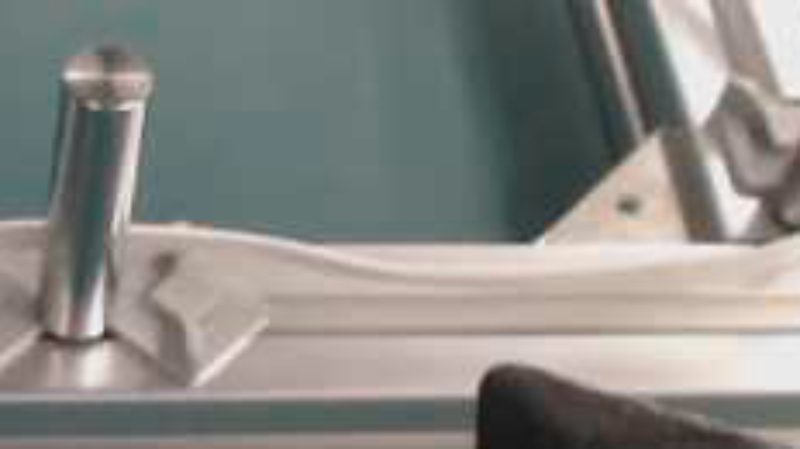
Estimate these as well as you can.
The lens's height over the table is 29 cm.
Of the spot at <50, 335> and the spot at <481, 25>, the spot at <50, 335> is higher.
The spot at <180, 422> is 2 cm above the table.
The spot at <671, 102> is 2 cm above the table.
